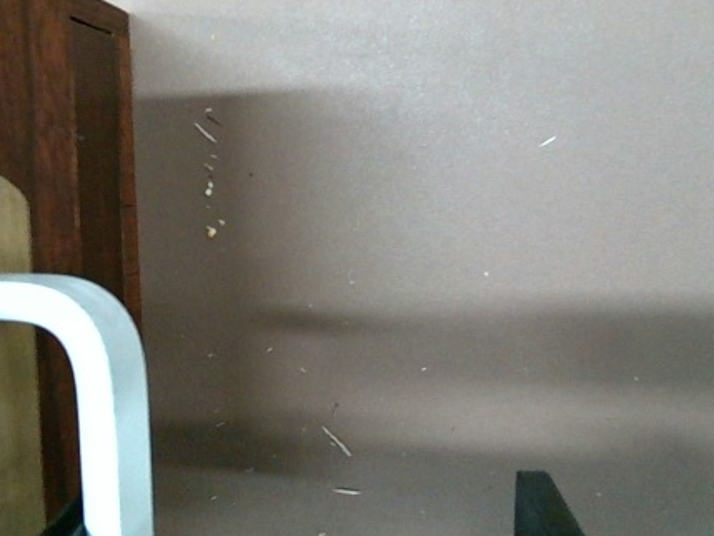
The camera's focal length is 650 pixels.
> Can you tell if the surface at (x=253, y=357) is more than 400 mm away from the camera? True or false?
False.
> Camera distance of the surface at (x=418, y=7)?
247 mm.
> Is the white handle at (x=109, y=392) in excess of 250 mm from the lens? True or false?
False.
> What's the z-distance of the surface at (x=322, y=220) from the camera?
268 mm.
